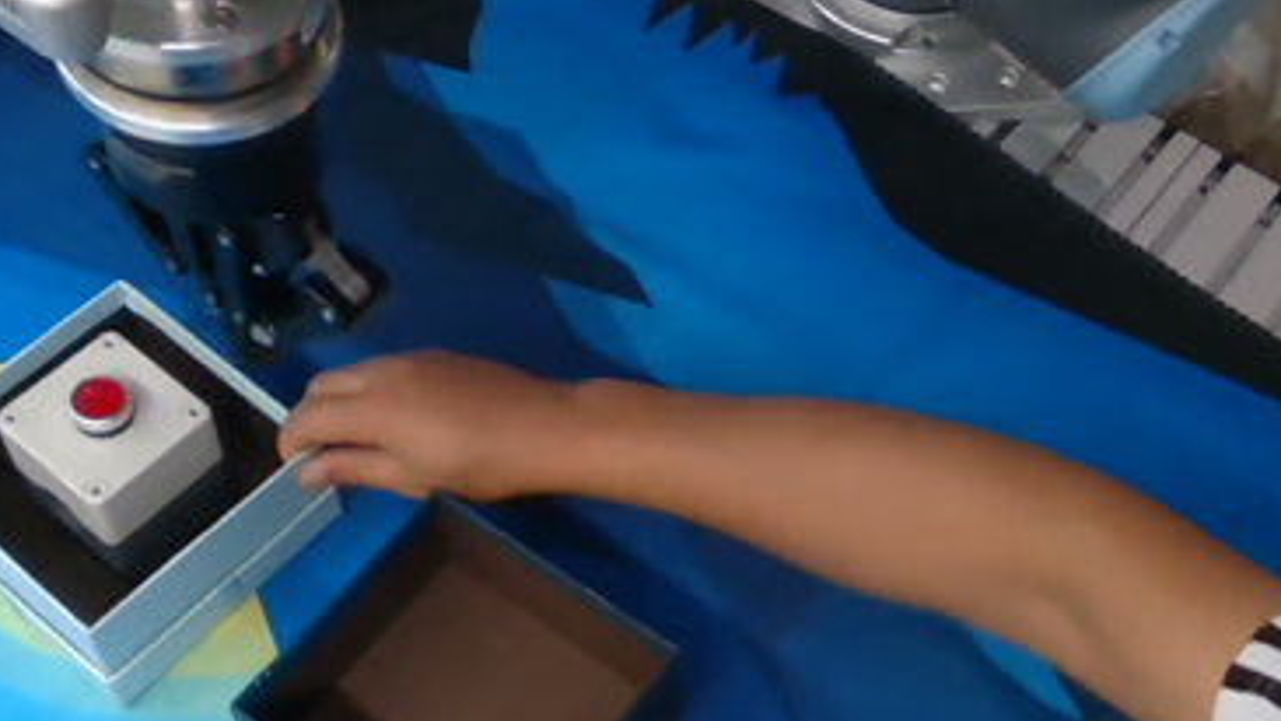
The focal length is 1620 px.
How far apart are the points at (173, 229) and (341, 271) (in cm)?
6.8
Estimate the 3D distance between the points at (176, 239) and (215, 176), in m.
0.082
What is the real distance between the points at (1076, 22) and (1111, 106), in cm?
5.1
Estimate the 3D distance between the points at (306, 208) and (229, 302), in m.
0.087
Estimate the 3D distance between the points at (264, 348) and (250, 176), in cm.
13.1
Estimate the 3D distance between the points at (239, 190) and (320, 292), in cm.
6.2
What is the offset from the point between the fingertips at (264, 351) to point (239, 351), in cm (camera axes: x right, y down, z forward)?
-0.7, 0.1, -1.3
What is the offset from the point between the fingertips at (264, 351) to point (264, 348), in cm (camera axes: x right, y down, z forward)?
0.4, 0.0, -2.0
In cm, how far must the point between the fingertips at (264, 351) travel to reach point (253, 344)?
2.4
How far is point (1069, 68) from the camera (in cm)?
89.1
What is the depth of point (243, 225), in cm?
55.9
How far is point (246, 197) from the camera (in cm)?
52.4
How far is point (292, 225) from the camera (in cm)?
54.6
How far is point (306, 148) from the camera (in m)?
0.530
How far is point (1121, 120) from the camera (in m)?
0.901
